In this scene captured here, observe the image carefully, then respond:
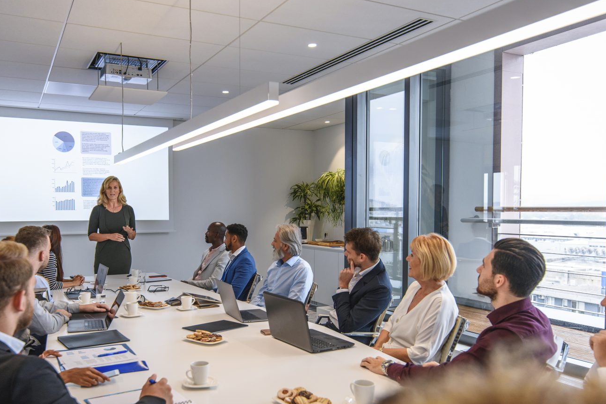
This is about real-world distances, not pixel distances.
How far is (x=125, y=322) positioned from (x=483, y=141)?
3322mm

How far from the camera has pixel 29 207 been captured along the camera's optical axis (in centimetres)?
679

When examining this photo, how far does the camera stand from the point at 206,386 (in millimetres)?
1872

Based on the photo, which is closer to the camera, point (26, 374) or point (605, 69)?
point (26, 374)

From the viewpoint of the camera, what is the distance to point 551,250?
417 centimetres

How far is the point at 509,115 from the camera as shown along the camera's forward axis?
4501 mm

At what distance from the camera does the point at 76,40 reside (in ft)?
13.8

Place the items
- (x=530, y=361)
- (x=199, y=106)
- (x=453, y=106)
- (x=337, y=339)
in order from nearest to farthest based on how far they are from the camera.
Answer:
(x=530, y=361), (x=337, y=339), (x=453, y=106), (x=199, y=106)

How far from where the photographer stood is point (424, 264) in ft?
8.81

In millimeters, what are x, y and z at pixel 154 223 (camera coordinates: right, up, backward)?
(-2314, -337, -7796)

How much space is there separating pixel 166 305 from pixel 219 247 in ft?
5.28

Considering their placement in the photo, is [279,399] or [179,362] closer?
[279,399]

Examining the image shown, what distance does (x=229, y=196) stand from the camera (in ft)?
28.0

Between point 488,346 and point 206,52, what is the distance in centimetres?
360

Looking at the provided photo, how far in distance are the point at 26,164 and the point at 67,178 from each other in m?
0.56

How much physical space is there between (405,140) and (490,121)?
96 cm

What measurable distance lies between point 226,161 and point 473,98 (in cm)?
464

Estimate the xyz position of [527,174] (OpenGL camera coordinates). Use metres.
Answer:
(1.80, 0.21, -4.39)

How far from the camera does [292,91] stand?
105 inches

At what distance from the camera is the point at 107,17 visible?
3.75 meters

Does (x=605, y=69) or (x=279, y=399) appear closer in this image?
(x=279, y=399)

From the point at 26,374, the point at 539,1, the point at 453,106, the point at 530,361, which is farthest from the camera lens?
the point at 453,106

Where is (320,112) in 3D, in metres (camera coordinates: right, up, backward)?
(0.23, 1.25, -7.45)
